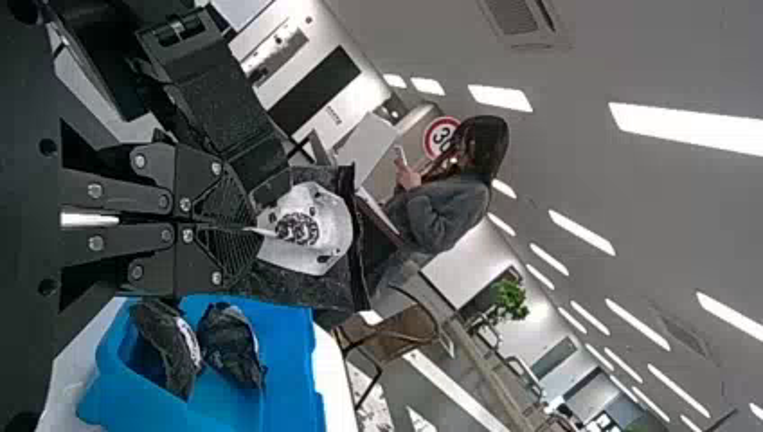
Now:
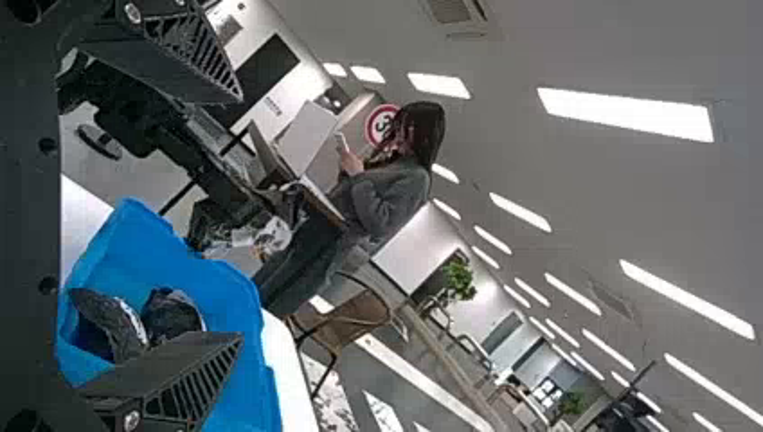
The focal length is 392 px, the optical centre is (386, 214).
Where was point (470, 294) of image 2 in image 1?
[522, 314]
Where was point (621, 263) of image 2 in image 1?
[698, 296]
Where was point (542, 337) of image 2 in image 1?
[599, 367]
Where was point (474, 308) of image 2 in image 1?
[525, 329]
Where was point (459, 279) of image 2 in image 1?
[511, 298]
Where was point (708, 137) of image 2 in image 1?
out of view
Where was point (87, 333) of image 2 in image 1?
[143, 354]
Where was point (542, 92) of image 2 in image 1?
[615, 107]
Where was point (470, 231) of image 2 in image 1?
[525, 248]
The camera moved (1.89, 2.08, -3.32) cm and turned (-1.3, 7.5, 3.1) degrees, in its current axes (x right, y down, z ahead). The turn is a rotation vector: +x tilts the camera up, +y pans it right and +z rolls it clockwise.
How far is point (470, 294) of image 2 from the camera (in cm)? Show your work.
Match in image 1: (522, 314)
Lens distortion: small
Corrected for the turn = (522, 314) rotated by (1.3, -7.5, -3.1) degrees = (471, 295)
Parallax in x = 471 - 470 = 1 px, too small to triangulate
Depth by eye: about 650.1 cm
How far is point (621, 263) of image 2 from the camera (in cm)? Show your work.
Match in image 1: (698, 296)
Lens distortion: small
Corrected for the turn = (698, 296) rotated by (1.3, -7.5, -3.1) degrees = (624, 266)
Parallax in x = 624 - 621 = 3 px, too small to triangulate
Depth by eye: about 407.1 cm
